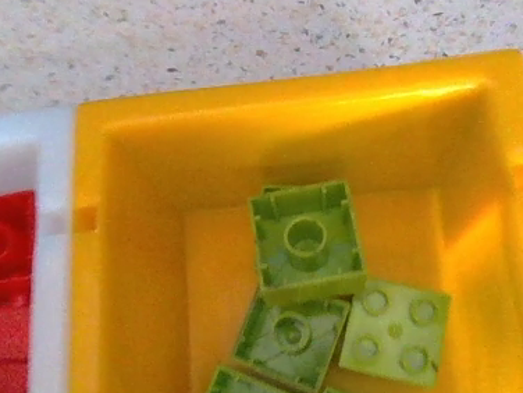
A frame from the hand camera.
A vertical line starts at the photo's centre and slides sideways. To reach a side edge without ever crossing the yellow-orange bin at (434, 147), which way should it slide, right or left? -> Left.
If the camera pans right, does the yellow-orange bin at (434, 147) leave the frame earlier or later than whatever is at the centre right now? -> Later.
